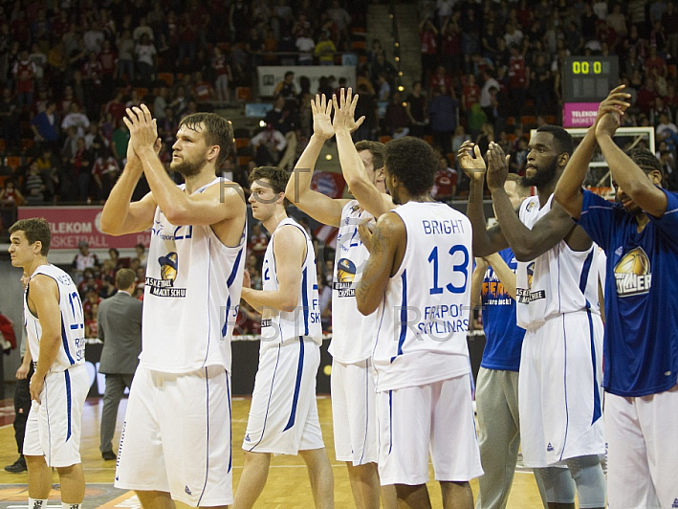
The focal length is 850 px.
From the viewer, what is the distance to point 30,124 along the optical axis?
21.4 metres

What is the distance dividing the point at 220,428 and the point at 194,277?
77 centimetres

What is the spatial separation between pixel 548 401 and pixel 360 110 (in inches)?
598

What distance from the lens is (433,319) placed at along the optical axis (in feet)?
14.0

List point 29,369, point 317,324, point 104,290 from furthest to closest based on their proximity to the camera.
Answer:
point 104,290 > point 29,369 > point 317,324

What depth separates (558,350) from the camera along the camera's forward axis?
15.2 feet

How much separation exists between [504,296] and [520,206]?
2.00 ft

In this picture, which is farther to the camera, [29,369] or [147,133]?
[29,369]

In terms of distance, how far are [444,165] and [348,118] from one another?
1327 cm

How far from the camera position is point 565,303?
15.4 ft

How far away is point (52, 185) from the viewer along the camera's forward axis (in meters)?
19.4

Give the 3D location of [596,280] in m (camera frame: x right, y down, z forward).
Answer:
(1.48, 0.15, 4.86)

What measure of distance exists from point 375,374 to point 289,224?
1813 millimetres

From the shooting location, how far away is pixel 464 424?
4.27 m

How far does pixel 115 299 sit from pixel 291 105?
9.53 metres

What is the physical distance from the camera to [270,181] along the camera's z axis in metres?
6.08

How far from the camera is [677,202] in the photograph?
3.89 metres

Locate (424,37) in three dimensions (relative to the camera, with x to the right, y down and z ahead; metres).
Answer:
(2.28, -5.81, 22.73)

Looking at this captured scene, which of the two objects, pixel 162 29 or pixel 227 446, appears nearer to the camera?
pixel 227 446

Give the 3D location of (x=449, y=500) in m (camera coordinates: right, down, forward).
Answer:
(0.56, 1.25, 4.28)

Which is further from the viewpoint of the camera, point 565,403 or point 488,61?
point 488,61

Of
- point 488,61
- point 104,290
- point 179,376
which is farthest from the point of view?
point 488,61

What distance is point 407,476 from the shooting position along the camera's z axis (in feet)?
13.7
